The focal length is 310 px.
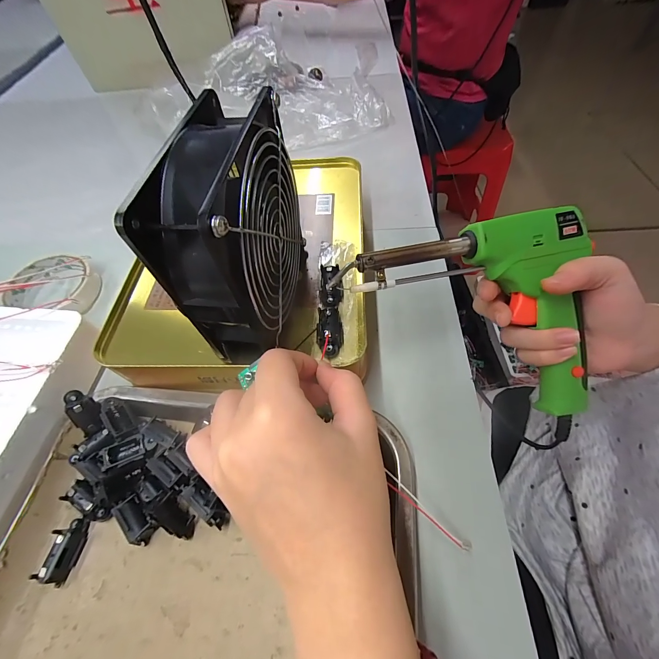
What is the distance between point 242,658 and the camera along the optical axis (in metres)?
0.174

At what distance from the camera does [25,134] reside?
54.6cm

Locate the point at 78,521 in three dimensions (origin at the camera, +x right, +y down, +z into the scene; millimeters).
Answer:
(-170, 130, 211)

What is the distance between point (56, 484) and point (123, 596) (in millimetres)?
91

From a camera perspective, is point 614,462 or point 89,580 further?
point 614,462

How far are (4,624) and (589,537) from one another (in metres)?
0.421

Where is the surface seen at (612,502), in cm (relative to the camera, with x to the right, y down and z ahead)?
(24.1, 14.8, 26.6)

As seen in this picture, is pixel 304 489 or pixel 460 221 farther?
pixel 460 221

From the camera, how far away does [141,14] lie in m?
0.503

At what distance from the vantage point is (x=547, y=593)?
0.298m

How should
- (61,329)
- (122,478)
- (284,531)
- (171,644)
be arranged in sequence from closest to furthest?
(284,531), (171,644), (122,478), (61,329)

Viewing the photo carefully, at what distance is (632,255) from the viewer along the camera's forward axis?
52.09 inches

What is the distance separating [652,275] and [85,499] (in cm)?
194.8

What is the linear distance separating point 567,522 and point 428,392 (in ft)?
0.681

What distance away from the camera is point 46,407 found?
230mm

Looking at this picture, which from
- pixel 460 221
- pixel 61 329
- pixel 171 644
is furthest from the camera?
pixel 460 221

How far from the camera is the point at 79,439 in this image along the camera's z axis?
232mm

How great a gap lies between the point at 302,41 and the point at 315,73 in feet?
0.712

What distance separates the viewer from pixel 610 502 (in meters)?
0.267

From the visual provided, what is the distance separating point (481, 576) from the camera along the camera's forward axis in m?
0.190

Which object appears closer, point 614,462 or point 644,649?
point 644,649

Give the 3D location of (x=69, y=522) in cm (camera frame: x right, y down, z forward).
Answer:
(-18.0, 13.4, 21.6)

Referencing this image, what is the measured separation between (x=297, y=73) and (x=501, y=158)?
2.307ft
